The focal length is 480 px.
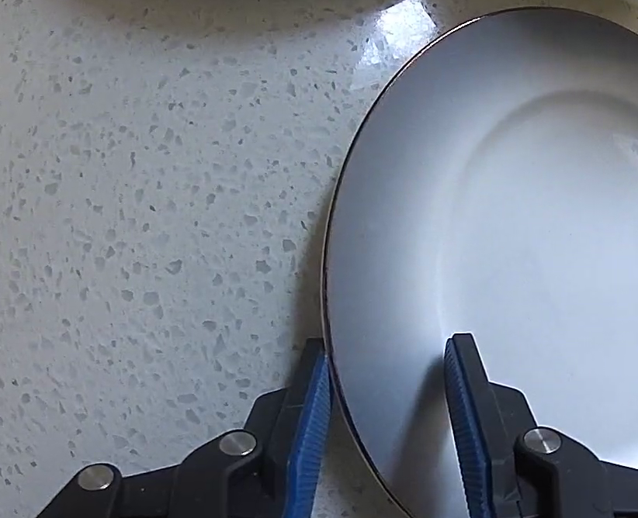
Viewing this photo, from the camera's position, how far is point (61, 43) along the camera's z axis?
12.7 cm

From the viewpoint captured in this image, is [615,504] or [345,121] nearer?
[615,504]

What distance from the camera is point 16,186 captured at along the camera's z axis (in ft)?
0.395

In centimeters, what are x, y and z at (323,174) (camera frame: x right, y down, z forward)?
(0.1, -2.3, 13.1)

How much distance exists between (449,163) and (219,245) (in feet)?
0.209

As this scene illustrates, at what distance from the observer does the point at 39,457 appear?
0.112 m

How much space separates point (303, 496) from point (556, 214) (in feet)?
0.323

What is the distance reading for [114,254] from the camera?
0.122 metres

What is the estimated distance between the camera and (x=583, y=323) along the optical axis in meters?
0.119

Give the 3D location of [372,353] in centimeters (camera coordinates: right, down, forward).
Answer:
(1.2, 2.2, 10.7)

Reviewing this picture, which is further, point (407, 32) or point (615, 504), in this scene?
point (407, 32)

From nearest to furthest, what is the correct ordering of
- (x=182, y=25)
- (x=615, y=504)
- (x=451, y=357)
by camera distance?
(x=615, y=504) < (x=451, y=357) < (x=182, y=25)

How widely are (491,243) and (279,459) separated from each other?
7.7cm

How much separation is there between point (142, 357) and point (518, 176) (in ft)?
0.370

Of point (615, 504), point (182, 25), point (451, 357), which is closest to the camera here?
point (615, 504)

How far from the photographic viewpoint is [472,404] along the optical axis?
0.083 m

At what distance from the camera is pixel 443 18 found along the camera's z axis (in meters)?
0.142

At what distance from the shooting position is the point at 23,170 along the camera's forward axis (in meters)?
0.121

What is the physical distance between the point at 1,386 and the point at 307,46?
0.449 feet

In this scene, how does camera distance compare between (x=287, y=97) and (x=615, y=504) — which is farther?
(x=287, y=97)

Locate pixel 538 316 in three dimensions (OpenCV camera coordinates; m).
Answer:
(0.058, 0.016, 0.117)

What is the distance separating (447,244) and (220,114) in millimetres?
72

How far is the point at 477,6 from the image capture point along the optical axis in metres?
0.144
